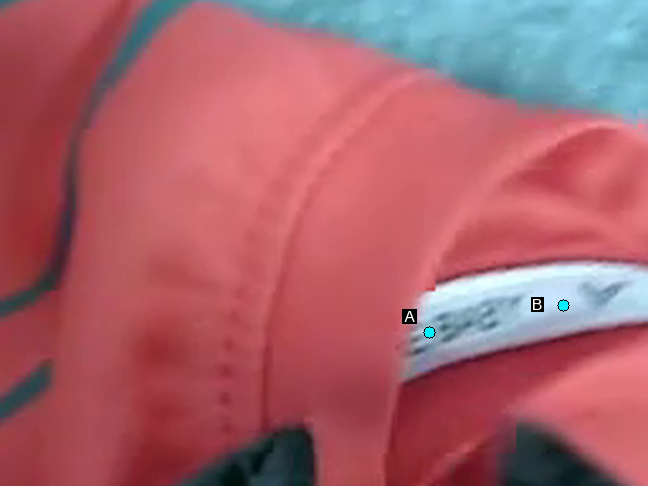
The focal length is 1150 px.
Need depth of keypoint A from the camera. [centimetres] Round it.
13 centimeters
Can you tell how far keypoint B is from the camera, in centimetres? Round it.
13 centimeters
